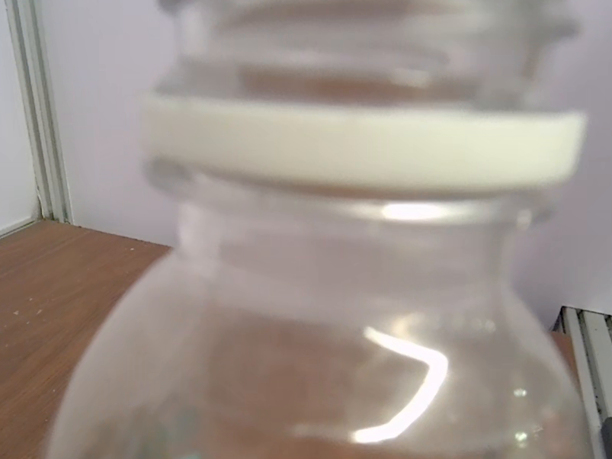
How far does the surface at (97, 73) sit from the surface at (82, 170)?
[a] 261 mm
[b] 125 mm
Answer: b
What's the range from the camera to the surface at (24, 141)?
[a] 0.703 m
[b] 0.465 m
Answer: a
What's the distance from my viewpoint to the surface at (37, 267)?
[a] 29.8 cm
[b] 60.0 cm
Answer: b
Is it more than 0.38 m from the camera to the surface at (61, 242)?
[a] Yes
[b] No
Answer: a
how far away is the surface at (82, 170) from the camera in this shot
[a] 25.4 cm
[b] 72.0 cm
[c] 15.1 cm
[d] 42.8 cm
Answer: b
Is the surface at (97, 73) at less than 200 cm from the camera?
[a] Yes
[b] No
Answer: a
